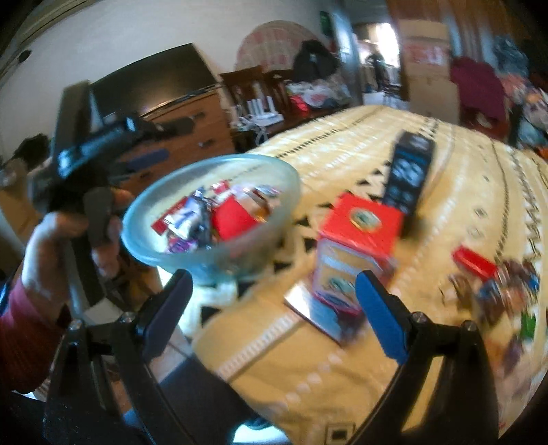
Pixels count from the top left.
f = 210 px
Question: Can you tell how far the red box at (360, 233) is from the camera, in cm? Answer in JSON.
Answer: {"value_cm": 18.9}

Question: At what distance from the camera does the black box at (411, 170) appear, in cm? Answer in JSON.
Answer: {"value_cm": 28.4}

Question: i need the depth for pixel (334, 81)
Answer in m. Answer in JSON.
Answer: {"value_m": 1.742}

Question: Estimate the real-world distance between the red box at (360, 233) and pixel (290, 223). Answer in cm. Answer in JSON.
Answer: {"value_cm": 25.5}

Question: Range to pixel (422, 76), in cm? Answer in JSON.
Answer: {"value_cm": 98.9}

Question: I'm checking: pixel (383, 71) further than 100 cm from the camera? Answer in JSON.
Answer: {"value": true}

